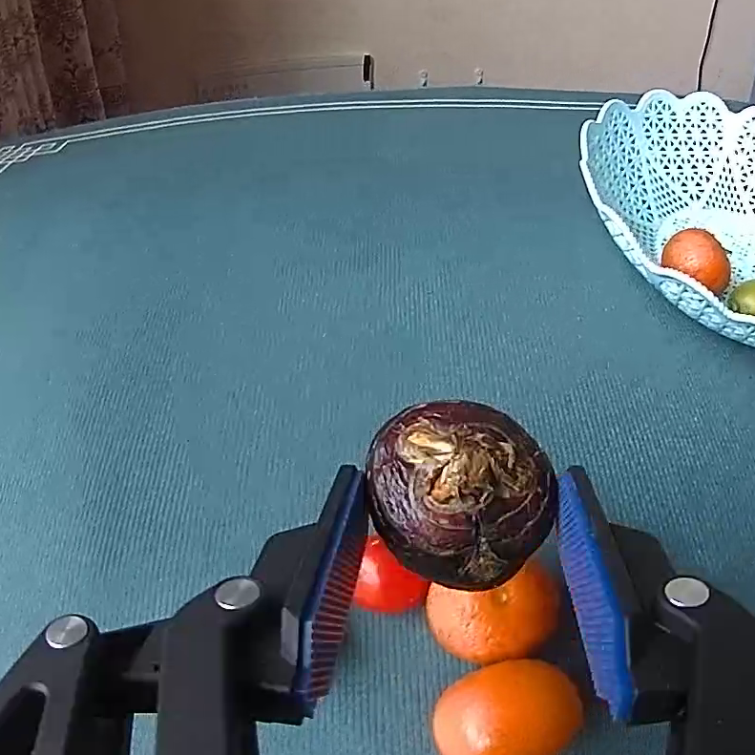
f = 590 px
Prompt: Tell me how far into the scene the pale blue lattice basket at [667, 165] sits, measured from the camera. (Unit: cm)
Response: approximately 35.2 centimeters

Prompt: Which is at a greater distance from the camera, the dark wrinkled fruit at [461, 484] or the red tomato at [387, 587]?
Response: the red tomato

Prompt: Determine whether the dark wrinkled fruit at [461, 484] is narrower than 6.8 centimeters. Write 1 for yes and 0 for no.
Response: 1

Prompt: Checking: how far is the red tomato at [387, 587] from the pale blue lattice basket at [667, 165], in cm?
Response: approximately 30.7 centimeters

